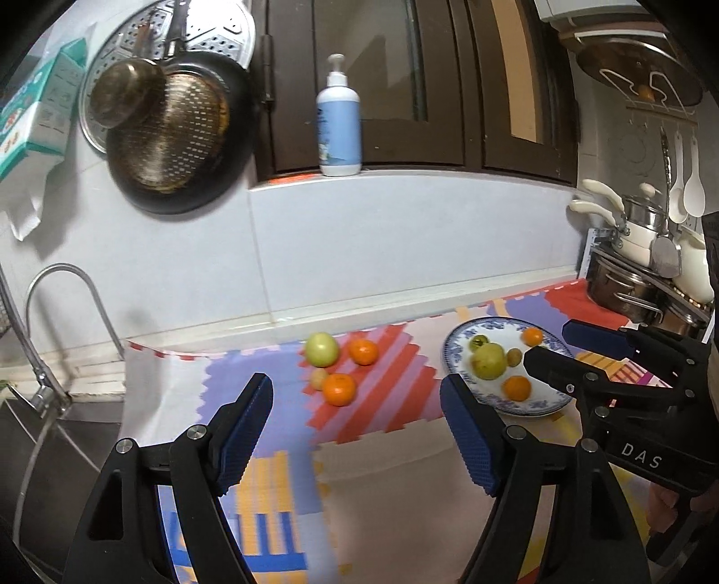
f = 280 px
distance from camera to pixel (x=264, y=307) (m) = 0.400
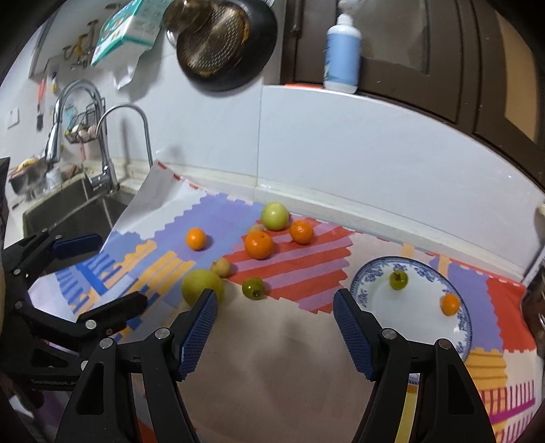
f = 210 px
distance from camera to pixel (x=194, y=242) (m) = 0.299
